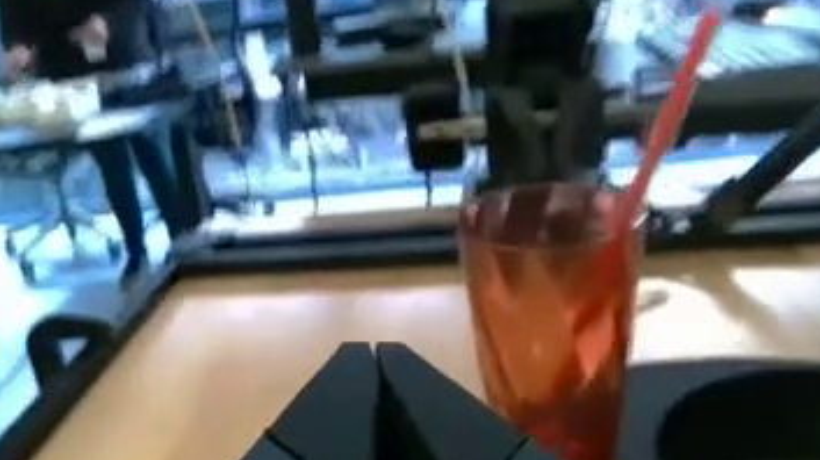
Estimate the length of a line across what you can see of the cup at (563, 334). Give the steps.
True size: about 7.7 cm
Edges: (475, 334), (630, 334)
Apparent size = 630 - 475 = 155 px
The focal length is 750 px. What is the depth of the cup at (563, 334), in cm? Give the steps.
Depth = focal length * true size / apparent size = 750 * 7.7 / 155 = 37.3 cm
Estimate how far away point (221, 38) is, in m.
3.448
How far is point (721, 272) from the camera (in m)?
0.662
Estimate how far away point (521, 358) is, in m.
0.385
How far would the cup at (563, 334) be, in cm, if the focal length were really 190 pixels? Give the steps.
Depth = focal length * true size / apparent size = 190 * 7.7 / 155 = 9.4 cm
